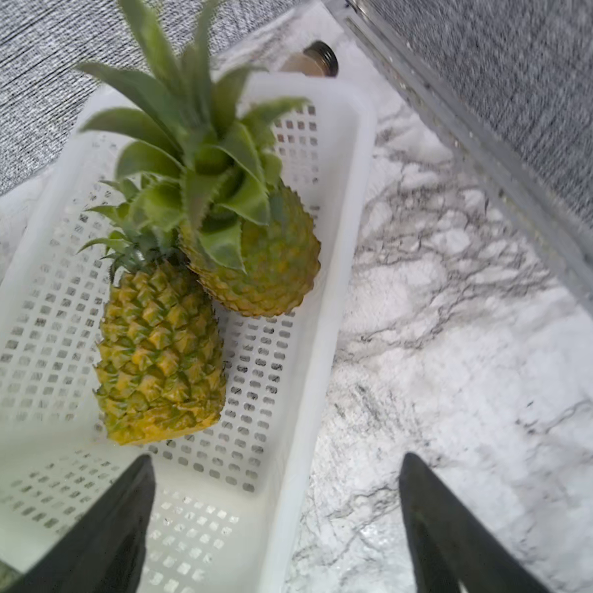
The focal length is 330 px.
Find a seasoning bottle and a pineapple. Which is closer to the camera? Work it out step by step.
Seasoning bottle: at (317, 63), depth ≈ 35.5 cm
Pineapple: at (159, 371), depth ≈ 22.8 cm
Depths: 22.8 < 35.5
Closer: pineapple
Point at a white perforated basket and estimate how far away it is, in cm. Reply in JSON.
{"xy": [24, 462], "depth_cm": 25.6}
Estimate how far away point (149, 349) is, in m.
0.229
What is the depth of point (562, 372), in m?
0.258
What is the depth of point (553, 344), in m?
0.265
